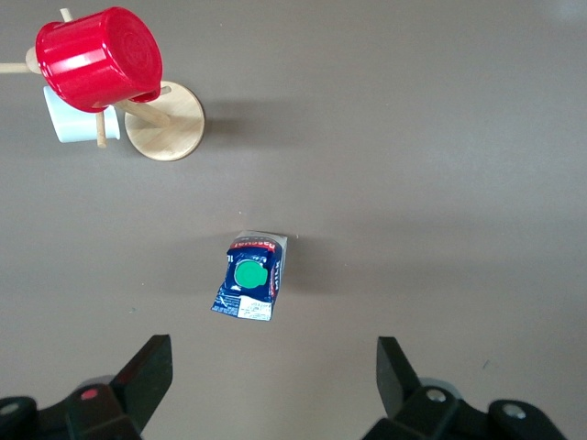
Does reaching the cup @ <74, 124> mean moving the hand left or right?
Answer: left
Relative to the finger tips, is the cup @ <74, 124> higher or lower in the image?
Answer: higher
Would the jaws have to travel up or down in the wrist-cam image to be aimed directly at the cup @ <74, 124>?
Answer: up
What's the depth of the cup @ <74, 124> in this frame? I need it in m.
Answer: approximately 0.406 m
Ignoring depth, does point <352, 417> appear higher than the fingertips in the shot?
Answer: no
